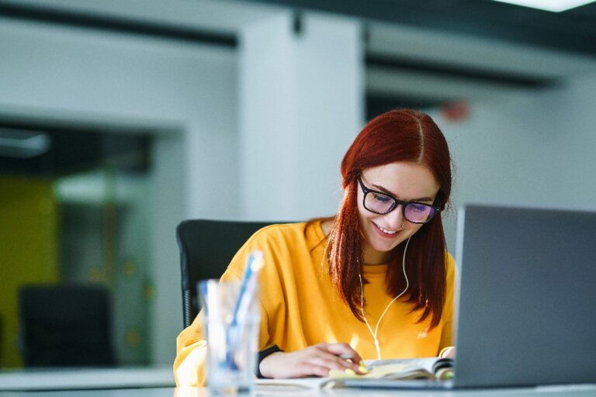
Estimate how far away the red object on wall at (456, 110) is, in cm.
737.3
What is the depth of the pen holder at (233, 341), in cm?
113.3
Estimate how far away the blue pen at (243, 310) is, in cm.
112.1
